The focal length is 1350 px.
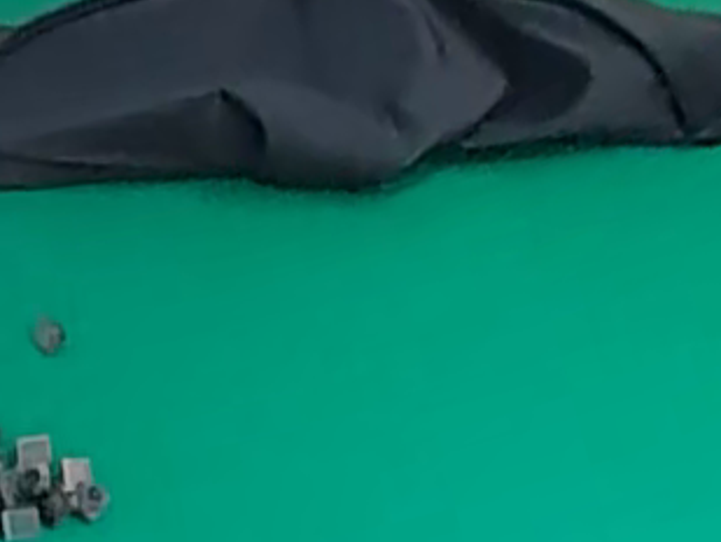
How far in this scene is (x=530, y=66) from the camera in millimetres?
309

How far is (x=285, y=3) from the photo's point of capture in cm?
32.3

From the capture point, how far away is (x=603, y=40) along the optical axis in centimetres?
30.7

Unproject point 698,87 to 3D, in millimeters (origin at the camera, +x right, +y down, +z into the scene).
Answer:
(75, -41, 318)

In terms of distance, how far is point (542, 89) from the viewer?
1.009 feet

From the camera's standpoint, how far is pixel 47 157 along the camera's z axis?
0.30 meters

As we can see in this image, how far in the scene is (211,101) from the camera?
0.29m

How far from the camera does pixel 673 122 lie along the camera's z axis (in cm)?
32.1

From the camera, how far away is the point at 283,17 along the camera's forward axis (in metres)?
0.32

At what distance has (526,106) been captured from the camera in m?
0.31
